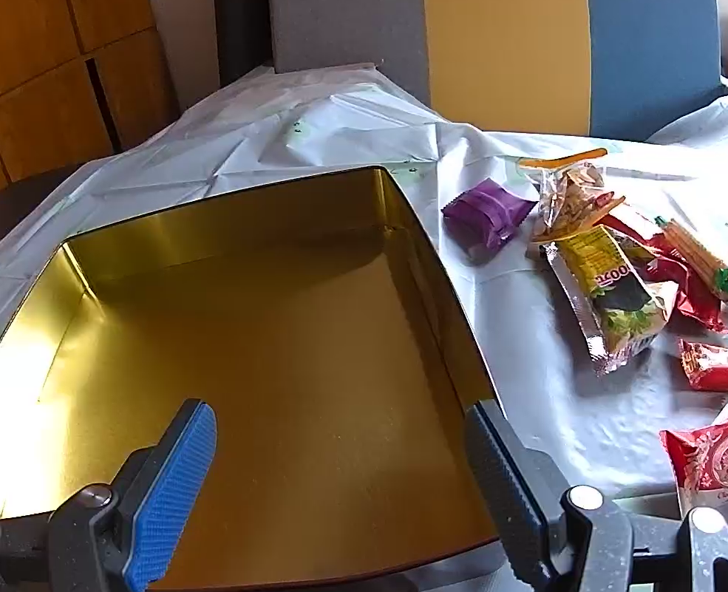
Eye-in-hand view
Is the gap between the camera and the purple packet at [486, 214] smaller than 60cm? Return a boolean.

true

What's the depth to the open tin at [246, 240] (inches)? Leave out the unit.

13.7

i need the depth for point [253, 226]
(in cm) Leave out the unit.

34.2

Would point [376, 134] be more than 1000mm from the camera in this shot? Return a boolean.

false

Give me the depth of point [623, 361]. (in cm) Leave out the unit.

21.5

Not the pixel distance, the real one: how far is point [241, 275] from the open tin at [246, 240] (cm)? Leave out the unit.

3.5

